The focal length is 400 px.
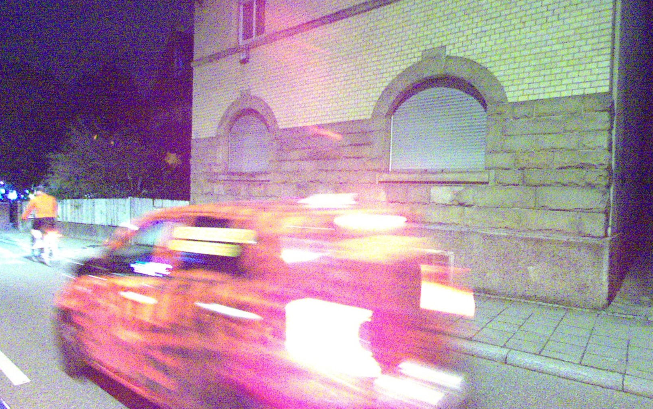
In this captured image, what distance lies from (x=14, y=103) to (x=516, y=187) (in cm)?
3306

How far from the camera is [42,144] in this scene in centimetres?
2626

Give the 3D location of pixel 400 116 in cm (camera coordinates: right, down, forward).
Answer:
(129, -149, 708)

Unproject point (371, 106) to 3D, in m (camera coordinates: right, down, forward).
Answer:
(0.79, -1.72, 7.26)

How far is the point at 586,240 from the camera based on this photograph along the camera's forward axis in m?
5.20

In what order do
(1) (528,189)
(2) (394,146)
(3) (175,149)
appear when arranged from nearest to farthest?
1. (1) (528,189)
2. (2) (394,146)
3. (3) (175,149)

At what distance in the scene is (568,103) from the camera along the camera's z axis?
17.7ft

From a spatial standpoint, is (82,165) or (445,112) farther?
(82,165)

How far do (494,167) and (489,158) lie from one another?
0.56ft

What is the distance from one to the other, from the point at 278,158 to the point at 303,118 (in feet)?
3.30

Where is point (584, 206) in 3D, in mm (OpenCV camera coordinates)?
(3285, 19, 5294)

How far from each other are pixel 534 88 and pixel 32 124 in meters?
31.4

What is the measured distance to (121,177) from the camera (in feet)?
53.9

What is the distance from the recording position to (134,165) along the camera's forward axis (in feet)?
55.1

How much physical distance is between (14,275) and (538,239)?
9.87m

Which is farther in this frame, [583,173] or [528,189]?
[528,189]

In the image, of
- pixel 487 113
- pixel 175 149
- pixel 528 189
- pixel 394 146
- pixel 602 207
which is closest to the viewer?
pixel 602 207

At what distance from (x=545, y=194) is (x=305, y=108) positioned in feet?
15.2

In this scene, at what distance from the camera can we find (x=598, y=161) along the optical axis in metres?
5.11

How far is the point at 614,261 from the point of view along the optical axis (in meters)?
5.05

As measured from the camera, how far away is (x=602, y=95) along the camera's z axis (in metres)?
5.12

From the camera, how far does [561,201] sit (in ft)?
17.7

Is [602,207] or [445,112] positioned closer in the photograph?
[602,207]
